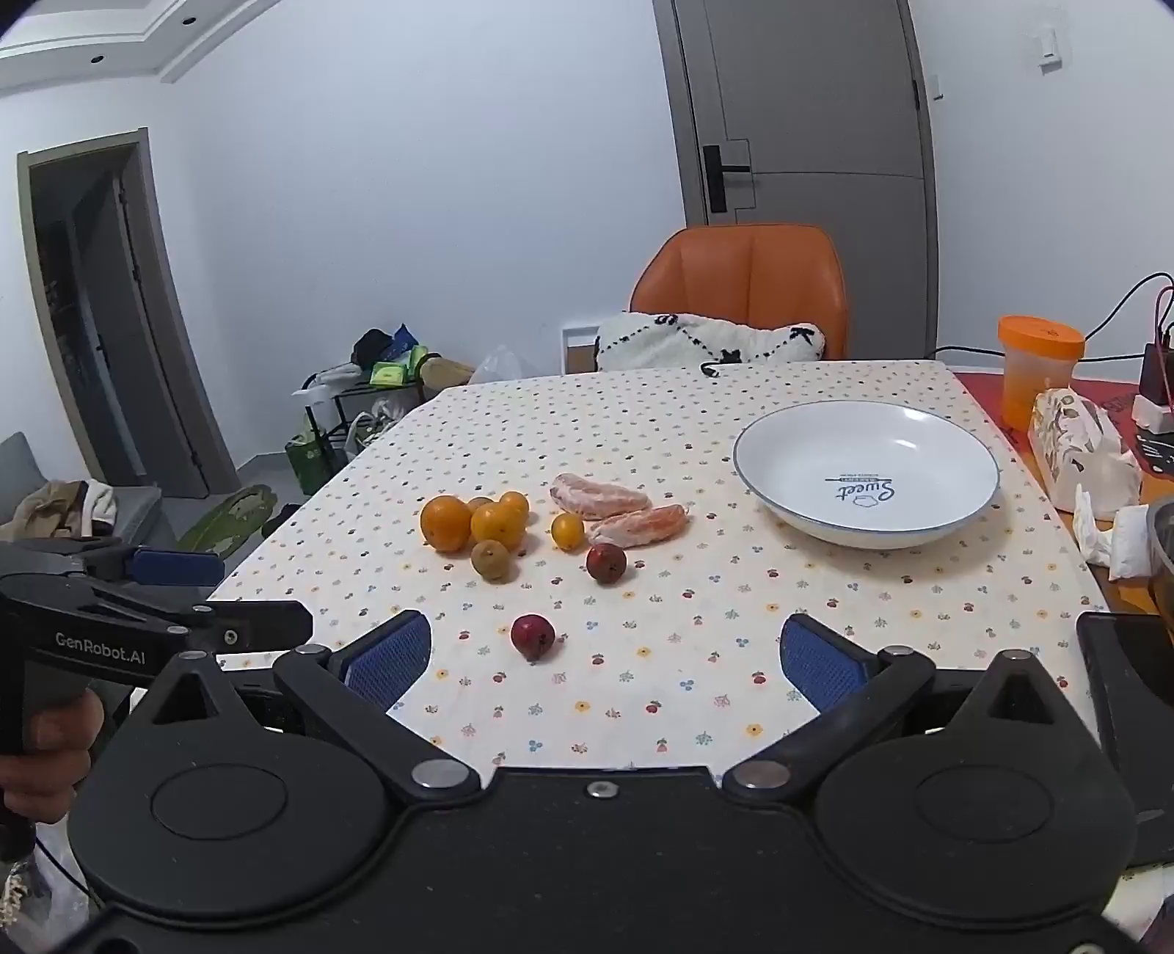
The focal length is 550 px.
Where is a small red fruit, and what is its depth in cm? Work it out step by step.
Position in the image: (532, 634)
Endpoints: (516, 619), (548, 651)
Size in the image = sqrt((548 - 516)^2 + (651 - 619)^2) = 45 px
Actual size: about 2.6 cm
Depth = focal length * actual size / size in the image = 550 * 2.6 / 45 = 31.8 cm
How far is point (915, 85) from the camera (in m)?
1.23
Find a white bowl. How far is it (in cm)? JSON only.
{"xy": [870, 475], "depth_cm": 40.4}
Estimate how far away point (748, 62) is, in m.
1.34
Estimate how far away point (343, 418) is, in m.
2.17
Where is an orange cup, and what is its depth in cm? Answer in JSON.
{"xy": [1041, 349], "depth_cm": 38.5}
